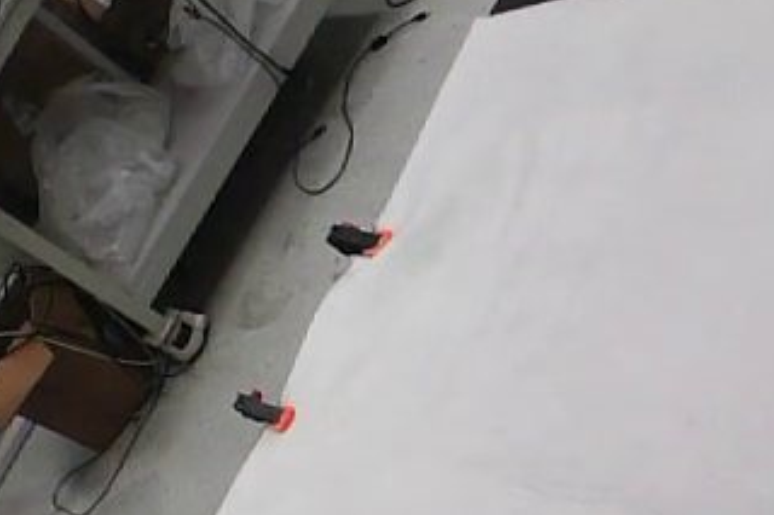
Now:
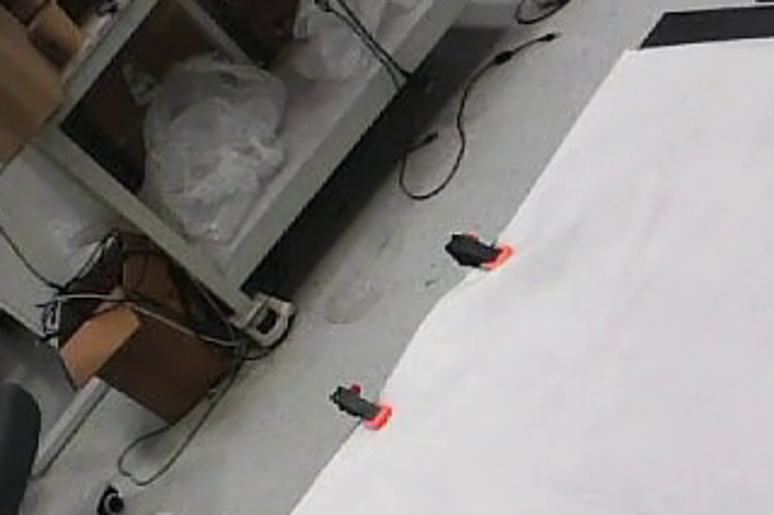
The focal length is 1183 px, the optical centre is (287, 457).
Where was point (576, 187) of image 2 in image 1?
[445, 161]
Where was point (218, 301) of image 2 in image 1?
[130, 322]
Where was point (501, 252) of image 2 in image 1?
[381, 237]
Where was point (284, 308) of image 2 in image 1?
[197, 320]
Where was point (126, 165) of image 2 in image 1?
[18, 198]
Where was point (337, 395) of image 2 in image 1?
[239, 403]
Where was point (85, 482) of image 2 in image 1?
out of view
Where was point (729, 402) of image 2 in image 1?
[616, 357]
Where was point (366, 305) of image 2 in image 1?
[278, 306]
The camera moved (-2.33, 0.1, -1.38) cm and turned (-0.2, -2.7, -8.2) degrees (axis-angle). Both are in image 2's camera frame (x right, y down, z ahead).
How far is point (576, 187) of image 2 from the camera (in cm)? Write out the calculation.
Match in image 1: (445, 161)
Lens distortion: small
Corrected for the turn = (445, 161) rotated by (0.2, 2.7, 8.2) degrees = (544, 184)
Disparity in x = 544 - 576 = -32 px
Pixels from centre = 544 - 287 = 257 px
Depth = (focal length * move right - pixels from centre * move ahead) / disparity = (1183 * (-2.33) - 257 * (-1.38)) / (-32) = (-2756.39 - (-354.66)) / (-32) = -2401.73 / (-32) = 75.1 cm
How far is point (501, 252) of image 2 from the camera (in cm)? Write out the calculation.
Match in image 1: (381, 237)
Lens distortion: small
Corrected for the turn = (381, 237) rotated by (0.2, 2.7, 8.2) degrees = (468, 251)
Disparity in x = 468 - 501 = -33 px
Pixels from centre = 468 - 287 = 181 px
Depth = (focal length * move right - pixels from centre * move ahead) / disparity = (1183 * (-2.33) - 181 * (-1.38)) / (-33) = (-2756.39 - (-249.78)) / (-33) = -2506.61 / (-33) = 76.0 cm
